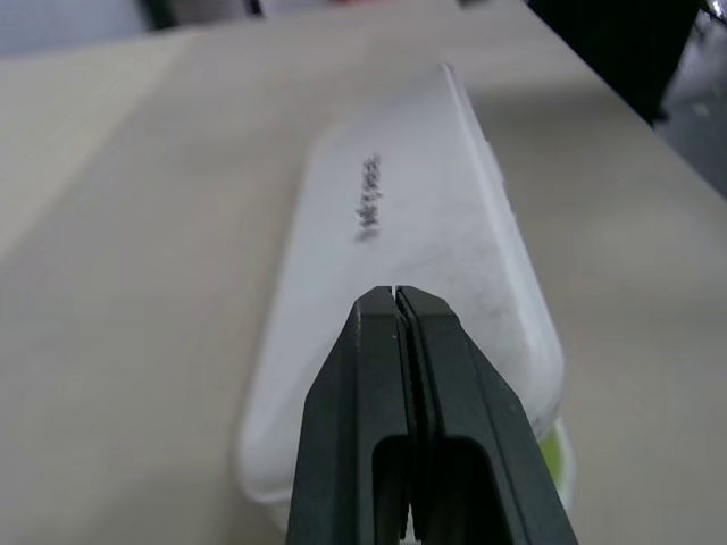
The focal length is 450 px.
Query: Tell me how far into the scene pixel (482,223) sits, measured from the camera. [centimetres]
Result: 12.3cm, roughly.
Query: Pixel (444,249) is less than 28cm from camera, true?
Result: Yep
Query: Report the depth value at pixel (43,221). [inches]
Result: The camera is 11.3in from pixel (43,221).
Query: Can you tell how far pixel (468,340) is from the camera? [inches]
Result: 2.9in, roughly.
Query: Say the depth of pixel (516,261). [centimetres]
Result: Close to 10.7cm.
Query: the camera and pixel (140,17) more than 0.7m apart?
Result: Yep
